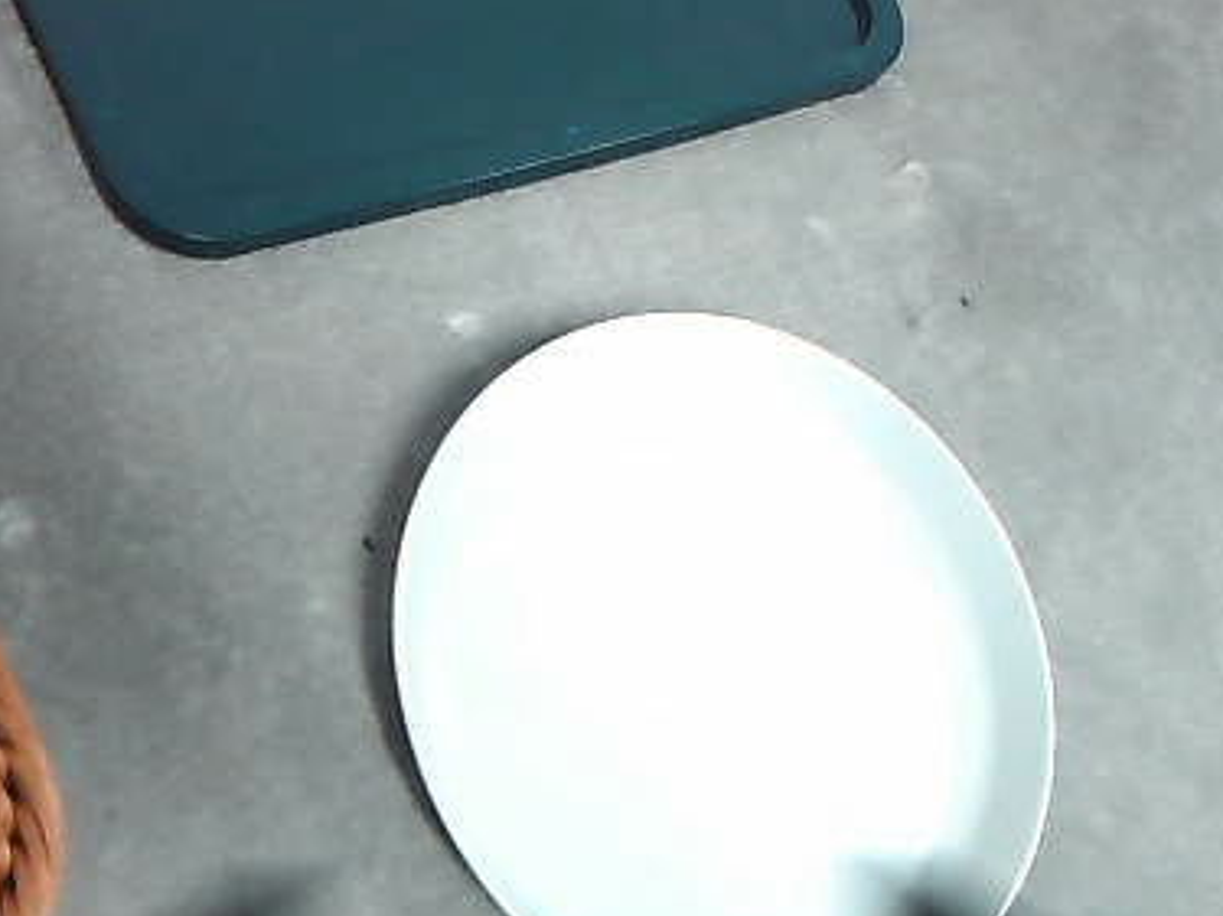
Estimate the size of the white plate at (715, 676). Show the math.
Physical size ≈ 16.9 cm
Edge pixels: (464, 408), (916, 878)
Size in the image = √((916 - 464)² + (878 - 408)²) = 652 px
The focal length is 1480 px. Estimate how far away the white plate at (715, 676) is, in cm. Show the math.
Depth = focal length · physical size / size in the image = 1480 · 16.9 / 652 = 38.4 cm
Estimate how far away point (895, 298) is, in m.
0.459
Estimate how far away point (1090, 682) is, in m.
0.439
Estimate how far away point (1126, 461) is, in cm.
47.5
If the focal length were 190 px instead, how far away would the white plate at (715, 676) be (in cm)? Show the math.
Depth = focal length · physical size / size in the image = 190 · 16.9 / 652 = 4.9 cm
